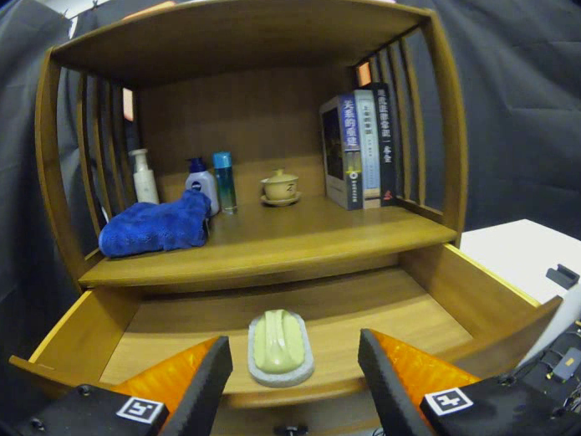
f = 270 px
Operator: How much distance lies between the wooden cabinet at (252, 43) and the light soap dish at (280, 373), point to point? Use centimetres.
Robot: 57.2cm
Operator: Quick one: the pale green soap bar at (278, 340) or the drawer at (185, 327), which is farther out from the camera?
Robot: The drawer
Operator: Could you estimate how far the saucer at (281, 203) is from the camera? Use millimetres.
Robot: 586mm
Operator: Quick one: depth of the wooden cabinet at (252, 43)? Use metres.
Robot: 0.393m
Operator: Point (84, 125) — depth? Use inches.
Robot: 12.7in
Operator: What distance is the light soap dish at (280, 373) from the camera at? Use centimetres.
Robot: 24.5cm
